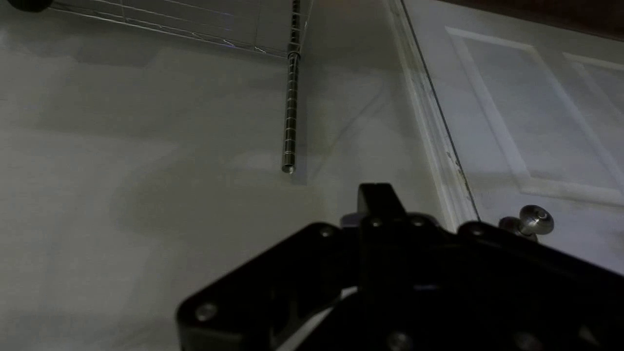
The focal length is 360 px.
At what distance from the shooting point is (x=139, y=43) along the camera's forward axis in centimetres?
70.4

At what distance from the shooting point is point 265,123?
2.113 feet

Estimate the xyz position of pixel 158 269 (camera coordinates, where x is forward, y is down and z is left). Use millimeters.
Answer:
(441, 115, 191)

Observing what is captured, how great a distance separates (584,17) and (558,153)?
2.847 ft

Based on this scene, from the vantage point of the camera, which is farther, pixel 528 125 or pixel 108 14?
pixel 528 125

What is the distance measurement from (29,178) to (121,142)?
0.401 ft

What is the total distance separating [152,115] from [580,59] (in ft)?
4.310

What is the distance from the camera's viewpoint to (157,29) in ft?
2.438

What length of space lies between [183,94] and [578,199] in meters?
0.793

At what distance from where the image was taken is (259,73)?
73.0 cm

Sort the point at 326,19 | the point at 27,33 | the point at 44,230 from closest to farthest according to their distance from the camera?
the point at 44,230 → the point at 27,33 → the point at 326,19

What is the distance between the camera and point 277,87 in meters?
0.716

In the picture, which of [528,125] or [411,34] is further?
[411,34]

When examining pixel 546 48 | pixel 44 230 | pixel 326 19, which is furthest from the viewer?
pixel 546 48

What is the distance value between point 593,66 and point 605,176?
1.913 ft

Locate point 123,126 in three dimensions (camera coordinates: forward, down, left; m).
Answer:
(0.566, -0.080, 0.301)

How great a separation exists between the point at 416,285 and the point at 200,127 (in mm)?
564

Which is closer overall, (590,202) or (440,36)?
(590,202)

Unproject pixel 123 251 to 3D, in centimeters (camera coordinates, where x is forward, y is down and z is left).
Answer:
(44.5, 9.3, 23.7)

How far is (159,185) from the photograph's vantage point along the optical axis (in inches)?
20.25

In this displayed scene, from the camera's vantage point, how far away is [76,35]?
0.679 m

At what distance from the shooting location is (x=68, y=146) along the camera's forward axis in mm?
524

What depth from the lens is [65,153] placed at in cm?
51.4
